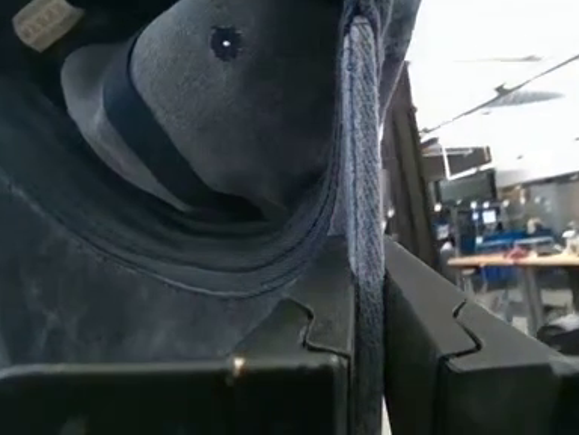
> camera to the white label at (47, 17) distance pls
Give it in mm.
179mm
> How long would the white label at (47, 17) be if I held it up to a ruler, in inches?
0.9in
